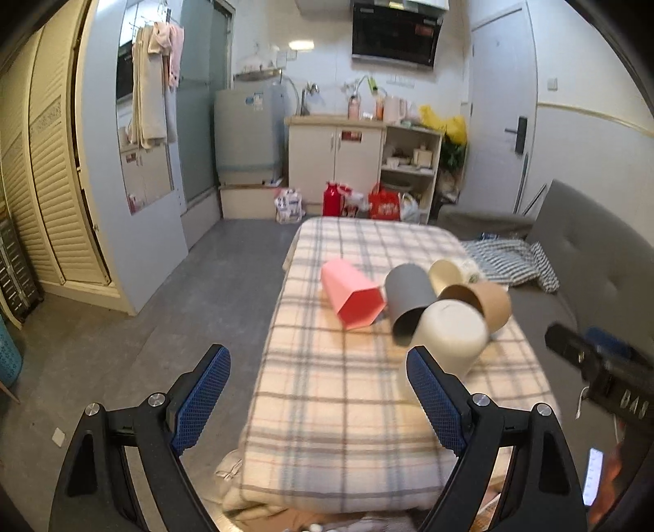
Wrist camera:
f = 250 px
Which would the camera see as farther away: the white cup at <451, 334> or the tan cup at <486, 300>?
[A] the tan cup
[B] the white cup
[A]

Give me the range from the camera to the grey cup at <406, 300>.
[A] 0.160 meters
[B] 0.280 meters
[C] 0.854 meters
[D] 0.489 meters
[B]

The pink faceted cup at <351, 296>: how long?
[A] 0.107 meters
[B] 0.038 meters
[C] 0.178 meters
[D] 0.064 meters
[A]

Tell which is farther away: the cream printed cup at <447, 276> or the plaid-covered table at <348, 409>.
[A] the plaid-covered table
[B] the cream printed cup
[B]

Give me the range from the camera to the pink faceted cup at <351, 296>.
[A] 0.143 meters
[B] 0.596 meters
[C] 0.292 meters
[C]

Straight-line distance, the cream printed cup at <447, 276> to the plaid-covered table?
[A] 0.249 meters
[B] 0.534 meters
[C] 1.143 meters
[A]

